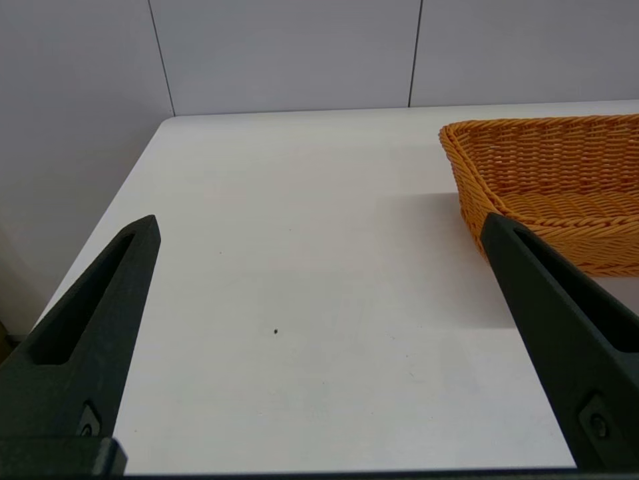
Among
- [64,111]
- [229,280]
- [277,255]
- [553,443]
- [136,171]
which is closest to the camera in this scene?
[553,443]

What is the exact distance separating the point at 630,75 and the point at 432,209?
48.2cm

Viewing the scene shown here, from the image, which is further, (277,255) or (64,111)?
(64,111)

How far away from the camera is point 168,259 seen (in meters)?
0.437

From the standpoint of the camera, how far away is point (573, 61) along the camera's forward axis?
0.696 m

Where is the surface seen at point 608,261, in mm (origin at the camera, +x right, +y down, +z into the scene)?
(247, 18, 379)

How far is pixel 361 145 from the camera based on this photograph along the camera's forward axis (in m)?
0.626

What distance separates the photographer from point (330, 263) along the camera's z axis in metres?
0.431

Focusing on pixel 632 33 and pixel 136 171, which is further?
pixel 632 33

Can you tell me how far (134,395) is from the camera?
31.6 cm

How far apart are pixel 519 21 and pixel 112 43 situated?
2.013 feet

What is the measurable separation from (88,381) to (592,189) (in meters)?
0.566

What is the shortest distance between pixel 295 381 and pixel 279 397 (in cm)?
1.7

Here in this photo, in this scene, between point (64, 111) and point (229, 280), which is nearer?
point (229, 280)

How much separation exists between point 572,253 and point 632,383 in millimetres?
333

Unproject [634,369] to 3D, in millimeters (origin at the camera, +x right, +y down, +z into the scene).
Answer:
(52, 21, 73)

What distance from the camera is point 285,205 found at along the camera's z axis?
0.509 m

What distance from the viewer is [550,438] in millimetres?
295

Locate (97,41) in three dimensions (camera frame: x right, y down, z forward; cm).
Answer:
(-34.1, -30.5, 63.8)

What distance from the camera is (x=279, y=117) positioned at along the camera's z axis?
27.72 inches

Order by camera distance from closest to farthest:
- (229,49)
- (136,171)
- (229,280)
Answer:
(229,280) → (136,171) → (229,49)

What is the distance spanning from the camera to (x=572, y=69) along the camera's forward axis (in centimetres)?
70.4

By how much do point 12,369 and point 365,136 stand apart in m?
0.618
